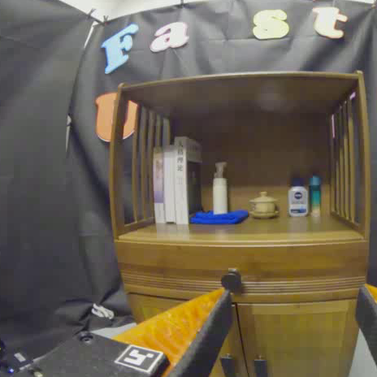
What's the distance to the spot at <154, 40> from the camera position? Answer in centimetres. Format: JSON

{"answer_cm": 129.9}

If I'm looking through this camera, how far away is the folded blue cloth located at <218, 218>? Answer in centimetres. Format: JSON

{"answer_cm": 73.2}

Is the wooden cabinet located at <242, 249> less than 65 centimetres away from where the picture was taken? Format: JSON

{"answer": true}

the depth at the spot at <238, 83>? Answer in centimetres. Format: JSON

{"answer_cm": 54.8}

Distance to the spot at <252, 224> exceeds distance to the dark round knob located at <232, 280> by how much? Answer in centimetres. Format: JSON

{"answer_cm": 20.4}

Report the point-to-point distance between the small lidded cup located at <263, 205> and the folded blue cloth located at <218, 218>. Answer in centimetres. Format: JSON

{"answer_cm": 14.6}

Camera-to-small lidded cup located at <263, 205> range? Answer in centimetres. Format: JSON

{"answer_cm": 75.4}

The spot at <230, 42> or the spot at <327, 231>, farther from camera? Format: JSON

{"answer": "spot at <230, 42>"}

